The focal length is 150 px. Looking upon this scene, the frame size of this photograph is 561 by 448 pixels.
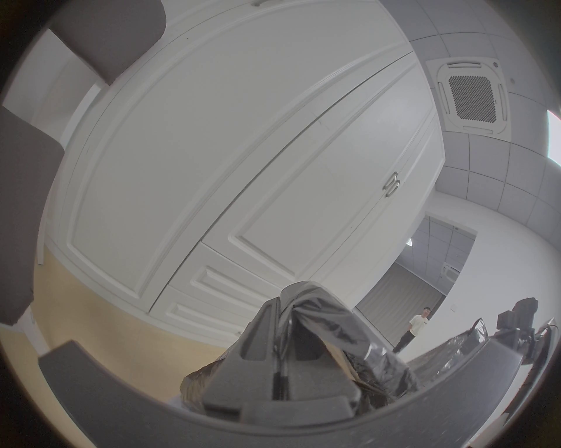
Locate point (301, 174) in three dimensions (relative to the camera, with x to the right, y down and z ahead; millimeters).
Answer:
(58, -133, 389)

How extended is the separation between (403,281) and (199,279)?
705.9 cm

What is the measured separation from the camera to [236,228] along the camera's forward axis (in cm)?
38.2

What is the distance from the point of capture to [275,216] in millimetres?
408

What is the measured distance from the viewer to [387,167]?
1.625 feet

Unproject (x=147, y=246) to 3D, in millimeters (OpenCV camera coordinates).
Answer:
(-340, 55, 310)

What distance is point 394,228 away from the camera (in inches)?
25.97

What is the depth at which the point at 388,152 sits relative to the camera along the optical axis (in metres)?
0.470

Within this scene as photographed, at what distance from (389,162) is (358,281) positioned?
587mm

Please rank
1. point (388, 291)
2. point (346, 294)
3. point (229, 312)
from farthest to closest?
point (388, 291) > point (346, 294) > point (229, 312)

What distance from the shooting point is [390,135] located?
0.445 metres

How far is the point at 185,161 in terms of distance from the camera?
28.3 cm

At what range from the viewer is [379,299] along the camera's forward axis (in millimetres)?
4873

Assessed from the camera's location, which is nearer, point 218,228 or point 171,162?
point 171,162

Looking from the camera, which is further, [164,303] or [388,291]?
[388,291]

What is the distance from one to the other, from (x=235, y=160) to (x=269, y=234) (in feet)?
0.697

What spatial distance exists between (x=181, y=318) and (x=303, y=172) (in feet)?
2.051

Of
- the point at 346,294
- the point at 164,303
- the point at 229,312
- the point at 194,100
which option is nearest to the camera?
the point at 194,100

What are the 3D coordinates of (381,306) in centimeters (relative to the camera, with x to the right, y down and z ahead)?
(393.9, 315.2, 470.3)

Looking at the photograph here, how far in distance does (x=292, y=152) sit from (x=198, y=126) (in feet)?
0.746

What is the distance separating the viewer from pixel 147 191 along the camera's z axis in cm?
27.2

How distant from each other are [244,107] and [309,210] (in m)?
0.318

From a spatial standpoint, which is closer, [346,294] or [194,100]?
[194,100]
